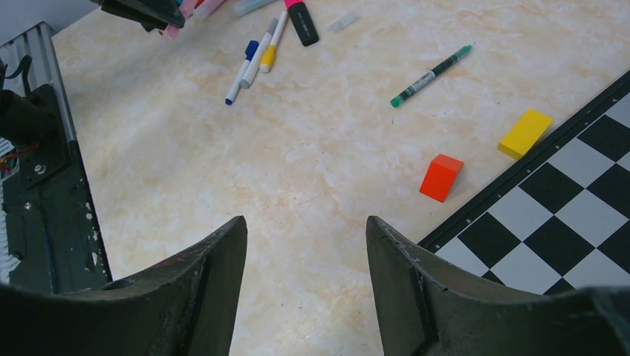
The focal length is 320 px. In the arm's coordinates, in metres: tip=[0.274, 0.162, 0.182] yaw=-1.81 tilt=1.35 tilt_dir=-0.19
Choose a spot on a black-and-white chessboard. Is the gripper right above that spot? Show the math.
Black-and-white chessboard: pixel (536, 236)
Spot straight below the gripper: (348, 285)
Error right in the image ≈ 0.158 m
Error up in the image ≈ 0.027 m
Image right, in the arm's axes = (cos(yaw), sin(yaw)) = (cos(-1.81), sin(-1.81)) = (-0.237, -0.972)
Image up, in the arm's axes = (-sin(yaw), cos(yaw)) = (0.972, -0.237)
Move = error right × image right + error up × image up = 0.158 × (-0.237, -0.972) + 0.027 × (0.972, -0.237) = (-0.011, -0.160) m
New position = tip + move = (0.274, 0.162) + (-0.011, -0.160) = (0.263, 0.002) m
Length of the move = √((-0.011)² + (-0.160)²) = 0.160 m
Lined up (within 0.02 m)? 0.160 ≥ 0.02, so no
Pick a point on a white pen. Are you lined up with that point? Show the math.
White pen: pixel (252, 70)
Spot straight below the gripper: (348, 285)
Error right in the image ≈ -0.115 m
Error up in the image ≈ 0.280 m
Image right, in the arm's axes = (cos(yaw), sin(yaw)) = (cos(-1.81), sin(-1.81)) = (-0.237, -0.972)
Image up, in the arm's axes = (-sin(yaw), cos(yaw)) = (0.972, -0.237)
Move = error right × image right + error up × image up = -0.115 × (-0.237, -0.972) + 0.280 × (0.972, -0.237) = (0.299, 0.045) m
New position = tip + move = (0.274, 0.162) + (0.299, 0.045) = (0.573, 0.207) m
Length of the move = √(0.299² + 0.045²) = 0.302 m
Lined up (within 0.02 m)? 0.302 ≥ 0.02, so no
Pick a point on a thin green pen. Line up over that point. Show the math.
Thin green pen: pixel (427, 78)
Spot straight below the gripper: (348, 285)
Error right in the image ≈ 0.103 m
Error up in the image ≈ 0.221 m
Image right, in the arm's axes = (cos(yaw), sin(yaw)) = (cos(-1.81), sin(-1.81)) = (-0.237, -0.972)
Image up, in the arm's axes = (-sin(yaw), cos(yaw)) = (0.972, -0.237)
Move = error right × image right + error up × image up = 0.103 × (-0.237, -0.972) + 0.221 × (0.972, -0.237) = (0.190, -0.152) m
New position = tip + move = (0.274, 0.162) + (0.190, -0.152) = (0.464, 0.010) m
Length of the move = √(0.190² + (-0.152)²) = 0.243 m
Lined up before the move (within 0.02 m)? 0.243 ≥ 0.02, so no
